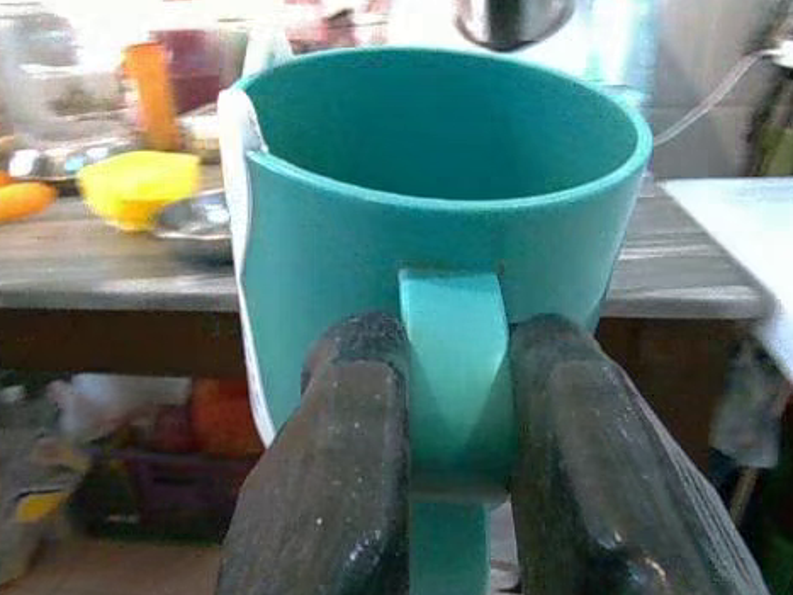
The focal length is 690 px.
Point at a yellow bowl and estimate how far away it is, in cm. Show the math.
Pixel: (128, 189)
Edge pixels: (82, 191), (196, 191)
Size in the image = 196 - 82 = 114 px
Physical size: about 10.0 cm
Depth = focal length * physical size / size in the image = 690 * 10.0 / 114 = 60.5 cm
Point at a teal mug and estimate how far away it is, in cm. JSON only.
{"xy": [478, 172], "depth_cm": 16.1}
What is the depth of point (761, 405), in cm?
78.5
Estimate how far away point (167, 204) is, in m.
0.605
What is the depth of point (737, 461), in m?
0.796
